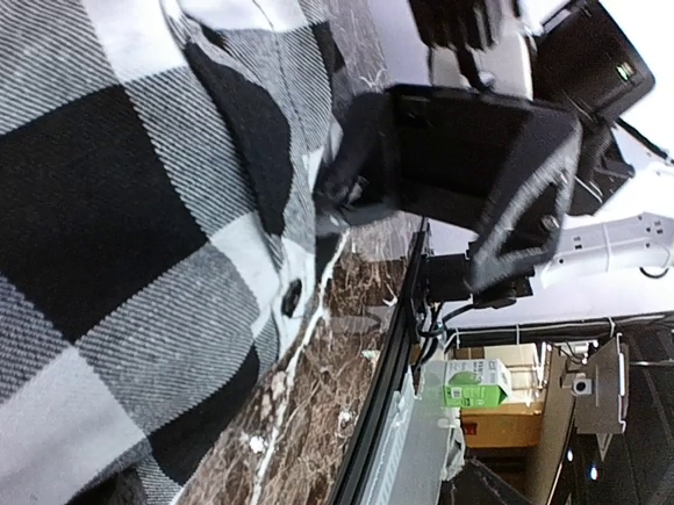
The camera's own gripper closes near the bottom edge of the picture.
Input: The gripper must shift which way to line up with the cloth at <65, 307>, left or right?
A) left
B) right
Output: A)
